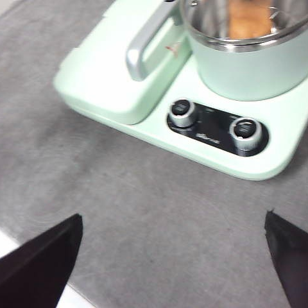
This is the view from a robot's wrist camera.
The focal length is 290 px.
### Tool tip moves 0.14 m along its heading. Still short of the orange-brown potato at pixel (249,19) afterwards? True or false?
true

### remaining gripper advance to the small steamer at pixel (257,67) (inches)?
About 8.8 in along the axis.

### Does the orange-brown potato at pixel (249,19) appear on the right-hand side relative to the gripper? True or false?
true

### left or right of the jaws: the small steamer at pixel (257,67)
right

